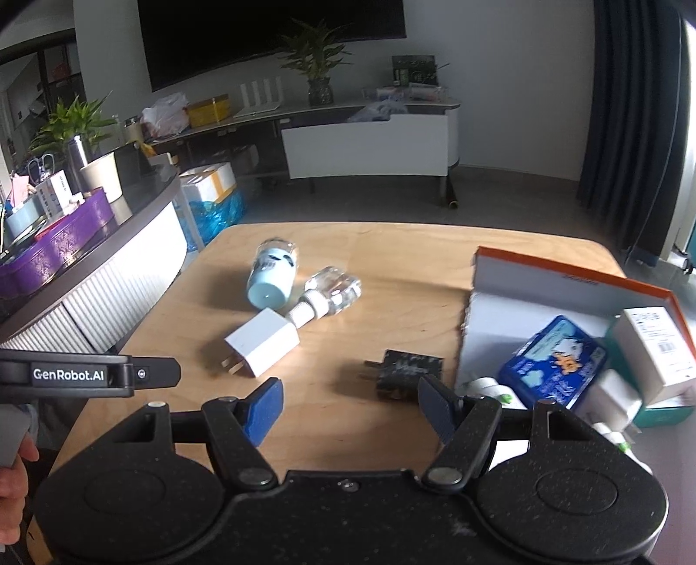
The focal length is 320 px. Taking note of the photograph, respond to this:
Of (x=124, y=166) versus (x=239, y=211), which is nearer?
(x=124, y=166)

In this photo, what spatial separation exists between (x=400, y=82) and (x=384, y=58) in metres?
0.14

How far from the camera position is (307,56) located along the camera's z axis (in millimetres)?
1036

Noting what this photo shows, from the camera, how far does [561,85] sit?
968mm

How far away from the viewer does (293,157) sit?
1.10 metres

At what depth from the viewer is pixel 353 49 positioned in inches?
43.58

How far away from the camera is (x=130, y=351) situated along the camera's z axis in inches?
11.44

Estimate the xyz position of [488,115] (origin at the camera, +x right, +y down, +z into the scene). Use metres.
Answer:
(0.631, -0.882, 1.208)

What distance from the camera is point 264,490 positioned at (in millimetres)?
53

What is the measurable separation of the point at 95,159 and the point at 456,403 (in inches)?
33.57

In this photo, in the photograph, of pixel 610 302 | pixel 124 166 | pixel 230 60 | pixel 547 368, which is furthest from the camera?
pixel 230 60

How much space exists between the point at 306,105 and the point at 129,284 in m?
1.09

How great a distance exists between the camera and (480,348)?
0.25 metres

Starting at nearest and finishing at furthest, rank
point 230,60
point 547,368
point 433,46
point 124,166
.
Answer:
point 547,368 < point 124,166 < point 433,46 < point 230,60

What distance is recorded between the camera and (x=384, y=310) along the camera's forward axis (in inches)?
11.90

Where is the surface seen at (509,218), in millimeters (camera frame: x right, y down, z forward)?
(633, -352, 1155)

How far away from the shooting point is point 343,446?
0.676 feet

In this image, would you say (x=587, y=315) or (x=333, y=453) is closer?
(x=333, y=453)

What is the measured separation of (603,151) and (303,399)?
147.5 cm

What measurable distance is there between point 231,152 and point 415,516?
159.6 centimetres

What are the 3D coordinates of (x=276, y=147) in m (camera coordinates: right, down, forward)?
(-0.385, -0.814, 1.491)

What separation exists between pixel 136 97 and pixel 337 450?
2.15 metres

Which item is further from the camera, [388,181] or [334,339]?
[388,181]
